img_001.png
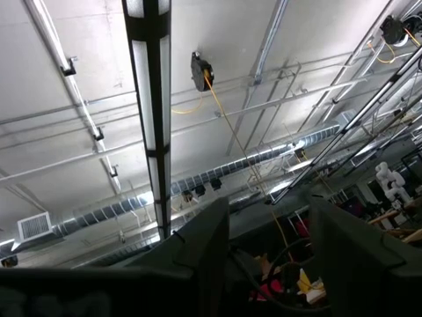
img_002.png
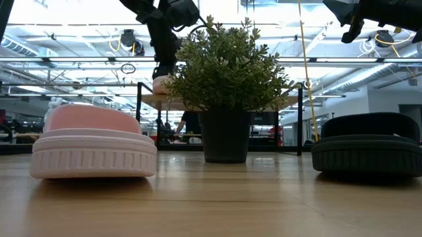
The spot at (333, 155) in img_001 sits 5.12 m from the camera.
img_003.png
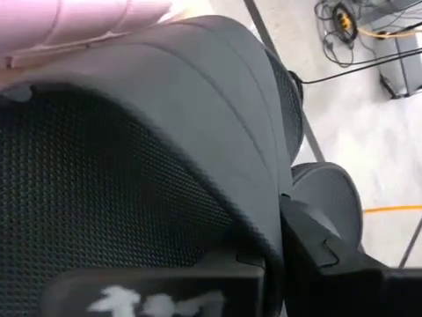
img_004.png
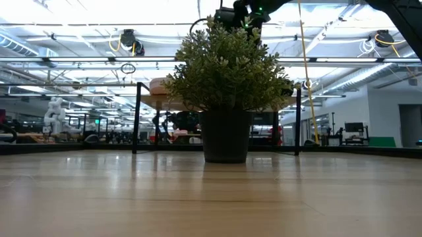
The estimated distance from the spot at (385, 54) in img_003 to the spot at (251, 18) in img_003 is 1.42 m.
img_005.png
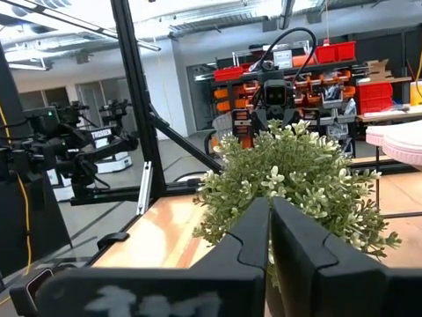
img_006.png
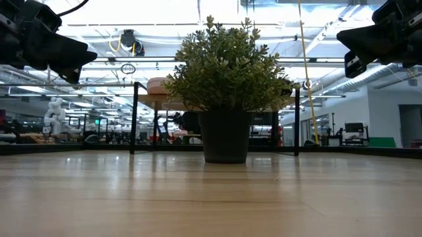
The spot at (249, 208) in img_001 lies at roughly 5.03 m from the camera.
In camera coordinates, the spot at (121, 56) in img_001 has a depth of 2.26 m.
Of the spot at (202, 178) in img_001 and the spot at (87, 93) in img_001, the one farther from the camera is the spot at (202, 178) in img_001.
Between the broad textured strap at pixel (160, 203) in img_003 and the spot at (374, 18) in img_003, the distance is 2.53 m.
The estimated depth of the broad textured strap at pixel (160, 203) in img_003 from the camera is 0.15 m.
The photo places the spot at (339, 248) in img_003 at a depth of 0.06 m.
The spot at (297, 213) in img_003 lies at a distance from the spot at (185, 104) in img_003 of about 0.05 m.
